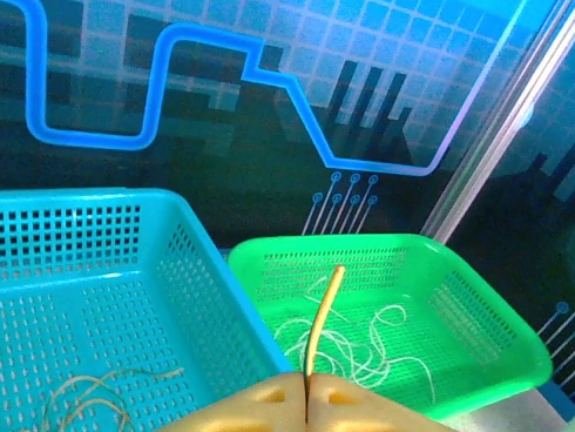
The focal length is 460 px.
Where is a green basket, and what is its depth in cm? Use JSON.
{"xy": [484, 356], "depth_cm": 62.3}
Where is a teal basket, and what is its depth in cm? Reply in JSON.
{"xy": [54, 287], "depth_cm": 50.6}
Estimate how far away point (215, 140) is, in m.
0.57
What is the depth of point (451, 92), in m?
0.68
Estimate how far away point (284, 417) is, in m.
0.07
